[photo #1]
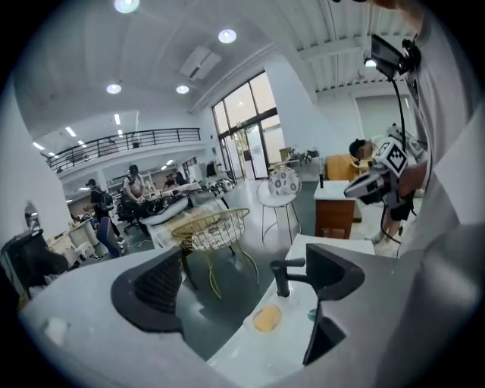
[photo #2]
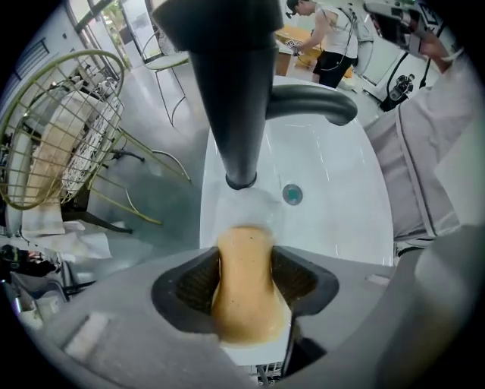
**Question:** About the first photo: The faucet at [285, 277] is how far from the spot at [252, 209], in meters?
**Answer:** 1.97 m.

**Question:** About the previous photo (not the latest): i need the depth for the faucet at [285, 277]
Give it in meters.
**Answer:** 0.27 m.

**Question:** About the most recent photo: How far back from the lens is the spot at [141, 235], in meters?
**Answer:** 0.56 m.

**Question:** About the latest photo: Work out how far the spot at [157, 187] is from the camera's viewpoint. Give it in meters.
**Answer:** 0.64 m.

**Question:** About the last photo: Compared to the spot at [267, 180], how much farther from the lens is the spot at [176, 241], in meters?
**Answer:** 0.39 m.

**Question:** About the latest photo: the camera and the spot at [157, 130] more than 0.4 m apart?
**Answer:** Yes.

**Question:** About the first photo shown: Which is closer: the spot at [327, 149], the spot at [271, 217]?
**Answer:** The spot at [271, 217].

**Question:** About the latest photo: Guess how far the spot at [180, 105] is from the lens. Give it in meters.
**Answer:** 0.85 m.

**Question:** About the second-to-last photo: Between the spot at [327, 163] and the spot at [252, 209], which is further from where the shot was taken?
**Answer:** The spot at [327, 163].

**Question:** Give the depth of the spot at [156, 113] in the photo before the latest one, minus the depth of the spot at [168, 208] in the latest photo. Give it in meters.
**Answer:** 3.17 m.

